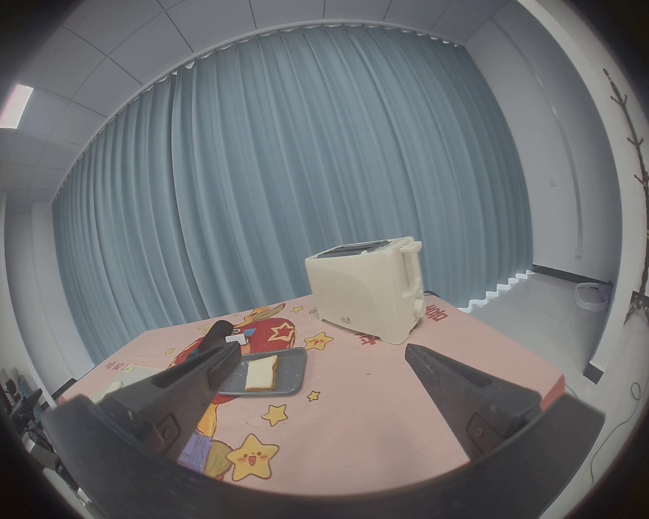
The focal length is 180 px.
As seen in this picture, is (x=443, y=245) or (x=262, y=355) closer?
(x=262, y=355)

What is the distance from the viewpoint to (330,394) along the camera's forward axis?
0.208m

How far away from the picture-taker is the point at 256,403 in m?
0.208

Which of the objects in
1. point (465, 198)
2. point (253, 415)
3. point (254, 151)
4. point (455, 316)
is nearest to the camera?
point (253, 415)

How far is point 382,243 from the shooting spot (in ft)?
1.101

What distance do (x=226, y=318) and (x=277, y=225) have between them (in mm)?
650

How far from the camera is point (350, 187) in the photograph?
42.72 inches

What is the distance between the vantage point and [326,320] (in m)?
0.400

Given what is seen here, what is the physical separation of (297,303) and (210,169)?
1107 mm

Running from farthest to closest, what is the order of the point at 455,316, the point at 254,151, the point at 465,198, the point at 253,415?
the point at 465,198
the point at 254,151
the point at 455,316
the point at 253,415

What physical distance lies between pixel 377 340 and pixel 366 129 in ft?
4.148

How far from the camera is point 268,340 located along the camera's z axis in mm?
389

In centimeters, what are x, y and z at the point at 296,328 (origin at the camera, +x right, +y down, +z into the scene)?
(-6.9, 17.0, 41.4)

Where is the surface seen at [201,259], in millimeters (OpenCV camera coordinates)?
(-842, -2, 1057)

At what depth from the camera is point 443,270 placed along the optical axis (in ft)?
3.912

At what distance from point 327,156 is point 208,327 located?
111.5 centimetres

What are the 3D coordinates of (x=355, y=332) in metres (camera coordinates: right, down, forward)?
(0.062, 0.148, 0.339)

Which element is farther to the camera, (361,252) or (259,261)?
(259,261)

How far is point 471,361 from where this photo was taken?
17.9 cm

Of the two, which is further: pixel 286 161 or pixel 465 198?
pixel 465 198

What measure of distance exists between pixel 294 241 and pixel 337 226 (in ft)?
0.916

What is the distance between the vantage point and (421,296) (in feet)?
0.998

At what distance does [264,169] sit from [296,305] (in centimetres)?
90.4
